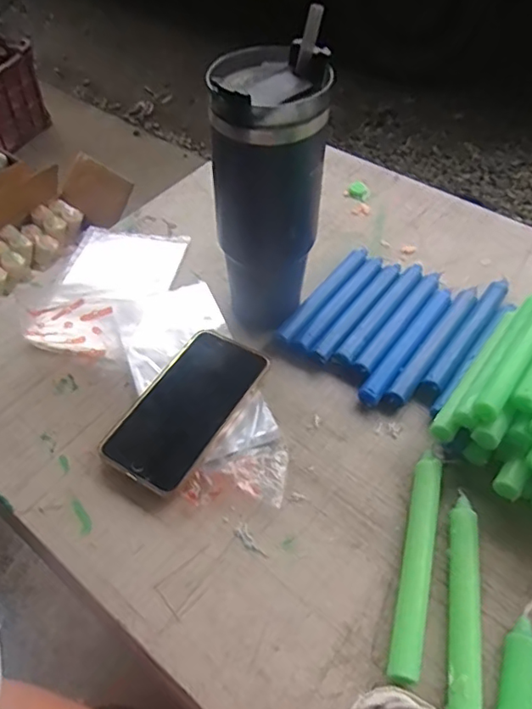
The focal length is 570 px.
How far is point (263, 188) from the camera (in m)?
0.441
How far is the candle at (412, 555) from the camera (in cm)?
40.2
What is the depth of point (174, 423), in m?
0.477
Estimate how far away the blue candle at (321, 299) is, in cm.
57.0
